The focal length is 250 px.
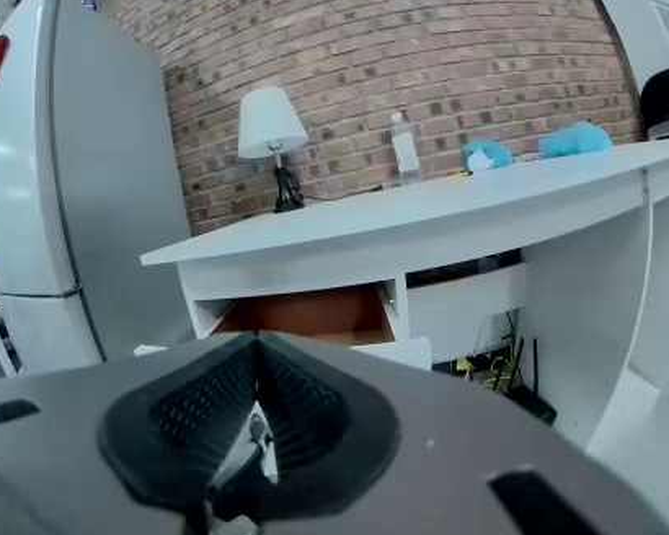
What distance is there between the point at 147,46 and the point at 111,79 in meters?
0.306

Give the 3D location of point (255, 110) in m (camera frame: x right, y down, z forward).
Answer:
(-0.194, -0.418, 0.544)

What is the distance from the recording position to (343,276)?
0.322 m

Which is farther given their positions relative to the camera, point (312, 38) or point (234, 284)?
point (312, 38)

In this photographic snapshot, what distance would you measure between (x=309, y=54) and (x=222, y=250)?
802 mm

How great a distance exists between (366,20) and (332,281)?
0.900m

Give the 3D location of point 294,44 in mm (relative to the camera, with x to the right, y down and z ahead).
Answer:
(-90, -760, 634)

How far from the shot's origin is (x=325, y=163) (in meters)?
0.771

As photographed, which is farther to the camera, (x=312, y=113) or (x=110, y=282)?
(x=312, y=113)

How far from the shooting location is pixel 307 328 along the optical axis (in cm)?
44.2

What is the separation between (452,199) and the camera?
28.3 centimetres

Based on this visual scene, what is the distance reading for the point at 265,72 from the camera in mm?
665

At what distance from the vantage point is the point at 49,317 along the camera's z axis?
0.990 feet

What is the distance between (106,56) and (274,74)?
1.835 feet

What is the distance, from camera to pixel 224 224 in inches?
33.05

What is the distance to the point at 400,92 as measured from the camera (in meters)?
0.696

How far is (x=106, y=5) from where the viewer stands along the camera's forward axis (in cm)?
45.4

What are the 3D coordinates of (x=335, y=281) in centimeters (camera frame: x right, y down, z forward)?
(0.1, 1.8, 32.5)

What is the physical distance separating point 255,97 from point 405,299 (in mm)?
613

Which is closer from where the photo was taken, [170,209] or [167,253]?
[167,253]

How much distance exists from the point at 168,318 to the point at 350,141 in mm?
805
